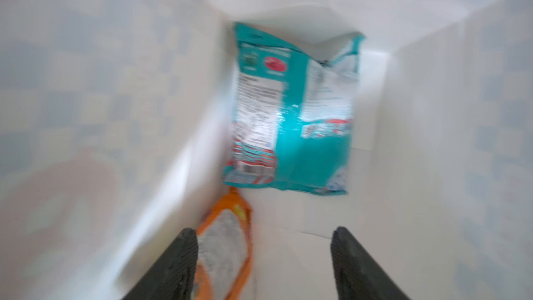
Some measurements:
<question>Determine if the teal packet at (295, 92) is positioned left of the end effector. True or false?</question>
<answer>false</answer>
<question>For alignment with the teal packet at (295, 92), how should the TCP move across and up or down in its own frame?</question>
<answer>2.9 cm to the right; 3.2 cm up</answer>
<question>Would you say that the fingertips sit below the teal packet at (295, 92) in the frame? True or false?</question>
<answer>true</answer>
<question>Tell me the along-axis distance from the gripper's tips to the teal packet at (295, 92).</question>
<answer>10.3 cm</answer>
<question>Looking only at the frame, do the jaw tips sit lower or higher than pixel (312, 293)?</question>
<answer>higher</answer>
